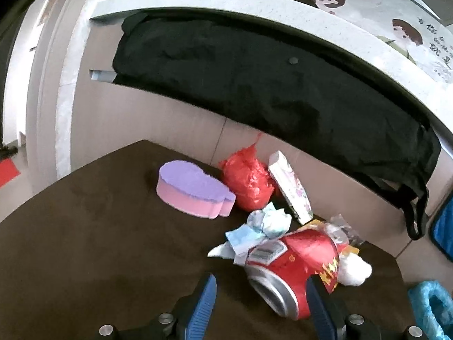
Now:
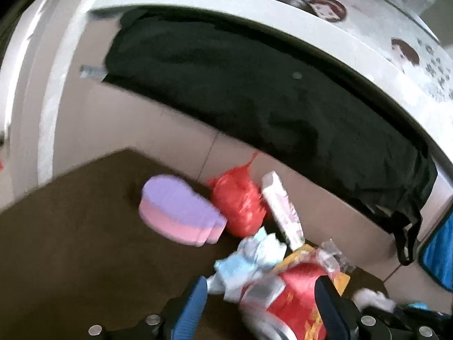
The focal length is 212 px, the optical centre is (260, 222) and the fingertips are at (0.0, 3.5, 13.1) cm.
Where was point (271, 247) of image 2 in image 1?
[276, 215]
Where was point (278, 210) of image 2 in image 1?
[284, 185]
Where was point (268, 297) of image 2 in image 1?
[271, 257]
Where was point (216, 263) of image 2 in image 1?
[226, 234]
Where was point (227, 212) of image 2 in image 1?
[236, 189]
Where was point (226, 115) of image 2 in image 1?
[232, 103]
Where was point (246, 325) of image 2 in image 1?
[252, 285]
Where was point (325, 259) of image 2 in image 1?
[333, 232]
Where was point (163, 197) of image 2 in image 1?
[177, 179]
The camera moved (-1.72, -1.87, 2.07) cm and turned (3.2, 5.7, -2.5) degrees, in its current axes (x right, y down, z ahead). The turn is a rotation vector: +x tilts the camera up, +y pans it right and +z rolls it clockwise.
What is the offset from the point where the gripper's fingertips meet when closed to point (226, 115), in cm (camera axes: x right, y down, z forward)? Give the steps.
Match in image 1: (232, 103)
Lens distortion: large, but it has little effect on this depth
With the camera's turn undone = (232, 103) rotated by (-3.2, -5.7, 2.5) degrees = (216, 115)
Parallax in x = 216 − 226 = -10 px
Pixels from centre = 216 − 260 = -44 px
Depth = (focal length × move right − pixels from centre × move ahead) / parallax = (212 × (-1.72) − (-44) × 2.07) / (-10) = (-364.64 − (-91.08)) / (-10) = -273.56 / (-10) = 27.4 cm
Right of the camera ≈ -4.8 cm
Down from the camera ≈ -15.3 cm
From the fingertips = (right, down, depth) − fingertips = (-4.8, -15.3, 27.4) − (0.0, 3.5, 13.1) = (-4.8, -18.8, 14.3) cm
Between the fingers? no
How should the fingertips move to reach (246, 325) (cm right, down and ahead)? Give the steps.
Match in image 1: (252, 285)
Lens distortion: too large to triangulate
Estimated depth ≈ 15.6 cm
Right of the camera ≈ -1.1 cm
Down from the camera ≈ 8.2 cm
From the fingertips = (right, down, depth) − fingertips = (-1.1, 8.2, 15.6) − (0.0, 3.5, 13.1) = (-1.1, 4.7, 2.5) cm
Between the fingers? no
